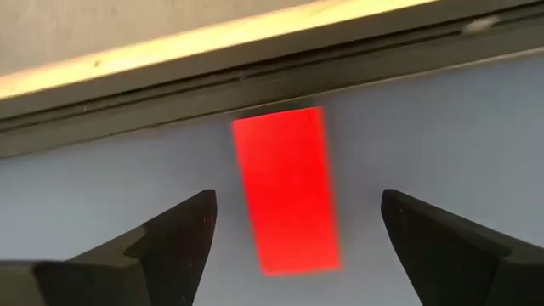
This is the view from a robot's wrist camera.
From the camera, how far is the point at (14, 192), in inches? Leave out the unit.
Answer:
4.8
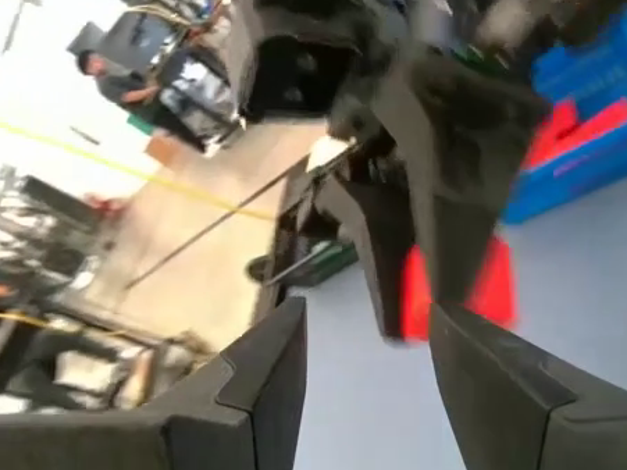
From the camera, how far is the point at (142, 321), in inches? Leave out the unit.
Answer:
158.7
